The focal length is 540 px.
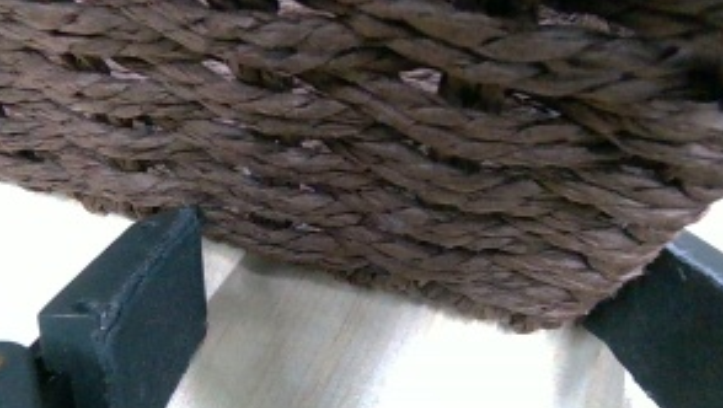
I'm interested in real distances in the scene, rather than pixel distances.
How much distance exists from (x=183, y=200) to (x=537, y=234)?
6.1 centimetres

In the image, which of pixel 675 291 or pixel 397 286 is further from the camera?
pixel 397 286

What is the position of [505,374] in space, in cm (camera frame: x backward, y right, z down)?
(-9.9, 2.7, 3.2)

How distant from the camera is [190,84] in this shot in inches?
2.96

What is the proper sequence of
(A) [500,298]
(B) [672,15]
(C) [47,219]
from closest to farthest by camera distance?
(B) [672,15], (A) [500,298], (C) [47,219]

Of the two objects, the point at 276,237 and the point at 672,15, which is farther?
the point at 276,237

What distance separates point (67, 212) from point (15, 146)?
0.02m

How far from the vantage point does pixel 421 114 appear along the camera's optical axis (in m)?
0.07

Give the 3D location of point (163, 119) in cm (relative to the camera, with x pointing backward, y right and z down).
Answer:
(-8.3, -3.1, -1.3)

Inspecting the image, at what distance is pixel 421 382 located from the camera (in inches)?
3.87

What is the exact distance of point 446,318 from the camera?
0.10 metres

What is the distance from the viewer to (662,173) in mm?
64

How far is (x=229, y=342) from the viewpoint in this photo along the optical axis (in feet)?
0.33

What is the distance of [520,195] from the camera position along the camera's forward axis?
7.3cm

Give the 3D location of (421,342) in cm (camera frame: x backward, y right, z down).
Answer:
(-10.2, 1.1, 2.6)

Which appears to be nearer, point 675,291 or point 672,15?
point 672,15

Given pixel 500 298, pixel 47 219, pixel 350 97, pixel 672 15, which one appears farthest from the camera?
pixel 47 219

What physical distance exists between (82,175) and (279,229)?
0.132ft

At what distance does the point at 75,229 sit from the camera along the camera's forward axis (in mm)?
110

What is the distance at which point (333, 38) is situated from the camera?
62mm

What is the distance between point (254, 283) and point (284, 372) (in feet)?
0.06

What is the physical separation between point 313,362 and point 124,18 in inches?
2.60
